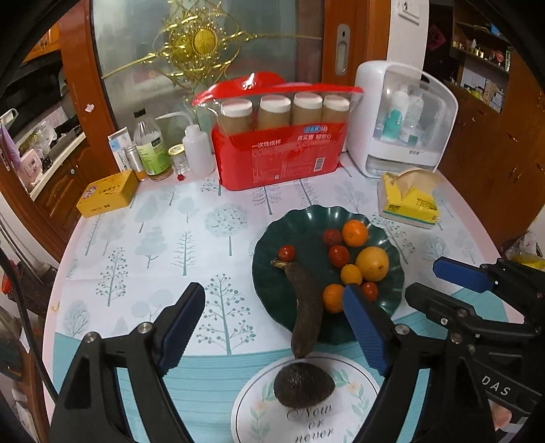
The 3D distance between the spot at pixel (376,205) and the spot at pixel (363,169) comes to 0.105 m.
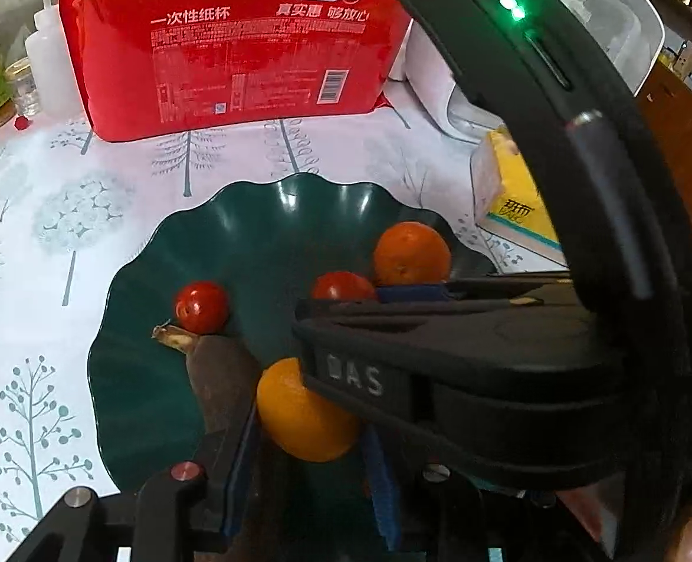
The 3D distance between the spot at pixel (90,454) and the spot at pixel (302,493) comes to 0.110 m.
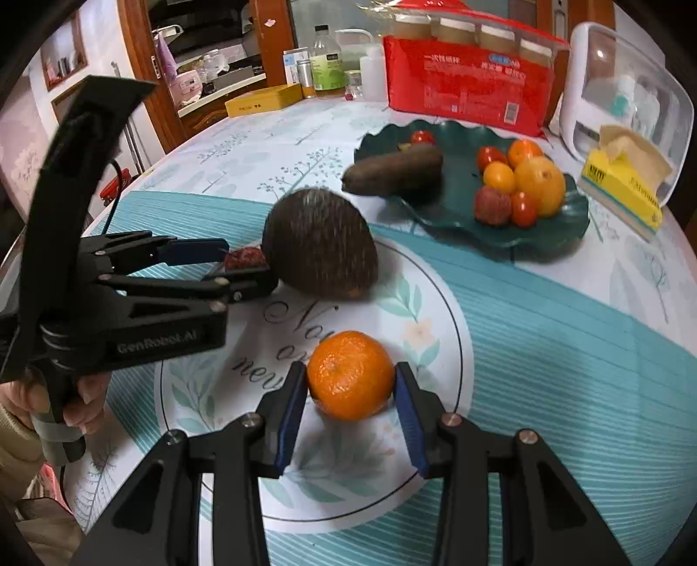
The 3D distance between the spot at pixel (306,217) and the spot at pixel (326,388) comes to 0.083 m.
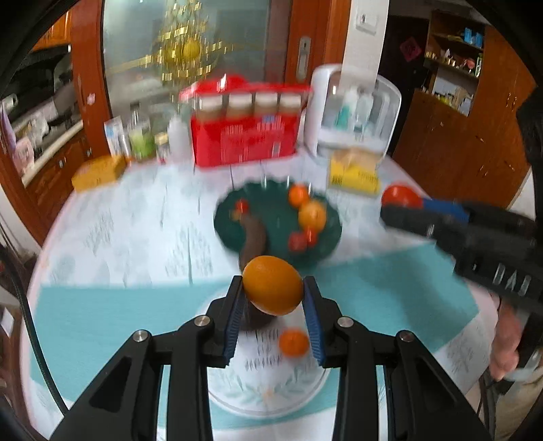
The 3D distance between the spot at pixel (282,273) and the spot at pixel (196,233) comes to 0.306 m.
